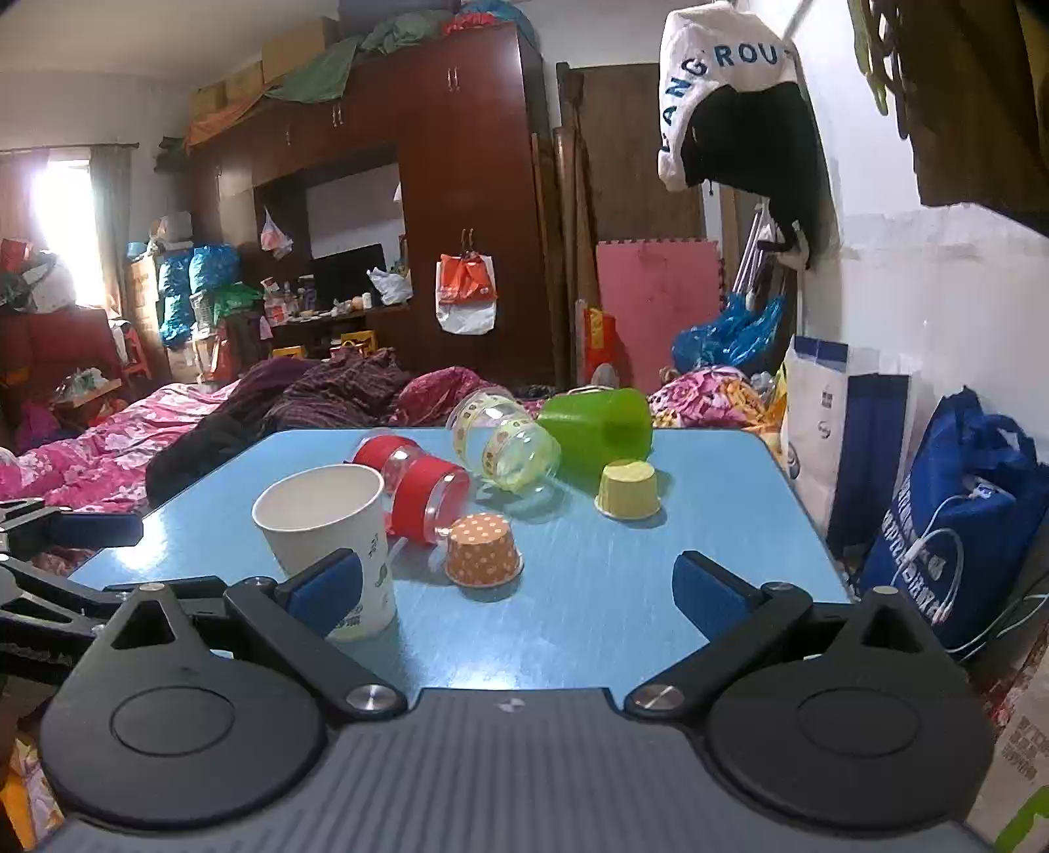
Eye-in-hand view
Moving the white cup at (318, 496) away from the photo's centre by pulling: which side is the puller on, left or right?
left
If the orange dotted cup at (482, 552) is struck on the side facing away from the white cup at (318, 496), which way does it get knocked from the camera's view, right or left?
left
